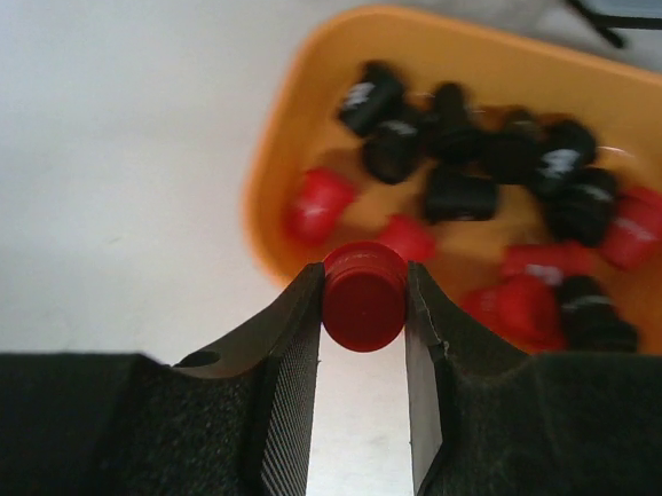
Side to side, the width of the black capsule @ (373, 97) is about 0.028 m.
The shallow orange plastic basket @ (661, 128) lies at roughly 0.253 m from the camera.
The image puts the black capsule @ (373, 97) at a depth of 0.267 m.
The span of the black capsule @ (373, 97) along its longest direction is 0.042 m.
